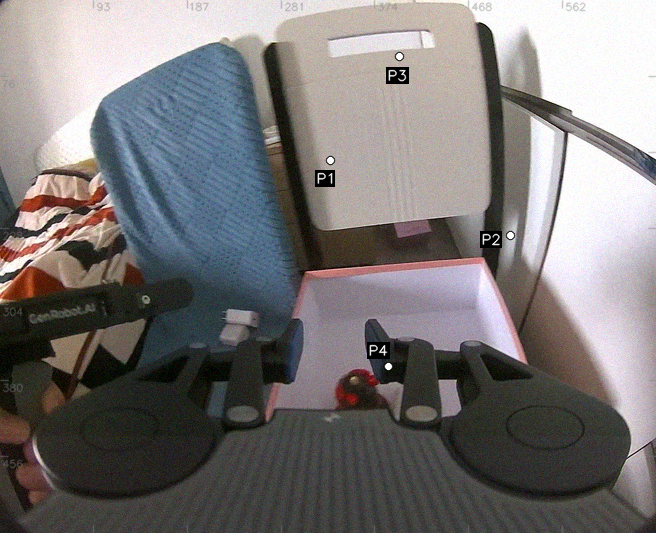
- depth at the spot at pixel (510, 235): 53.0 centimeters.
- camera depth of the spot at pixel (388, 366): 8.6 centimeters.
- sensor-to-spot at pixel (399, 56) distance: 35.6 centimeters.
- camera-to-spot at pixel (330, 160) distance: 44.1 centimeters.
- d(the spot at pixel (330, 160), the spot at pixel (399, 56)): 19.2 centimeters.
